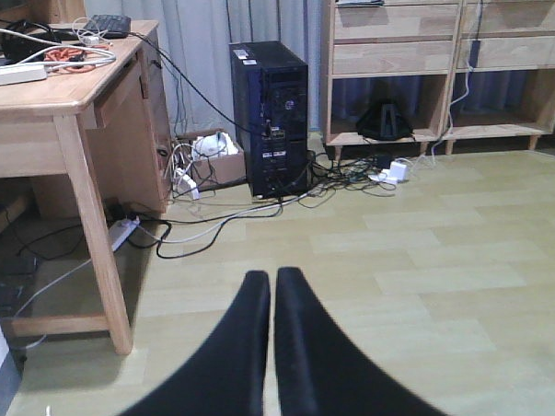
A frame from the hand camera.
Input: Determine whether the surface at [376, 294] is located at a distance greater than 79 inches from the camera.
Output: nope
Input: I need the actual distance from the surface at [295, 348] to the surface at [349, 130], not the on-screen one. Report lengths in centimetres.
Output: 242 centimetres
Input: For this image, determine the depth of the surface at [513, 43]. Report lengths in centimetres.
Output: 211 centimetres
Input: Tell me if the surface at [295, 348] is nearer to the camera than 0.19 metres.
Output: yep
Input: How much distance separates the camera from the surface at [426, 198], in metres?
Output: 2.03 metres
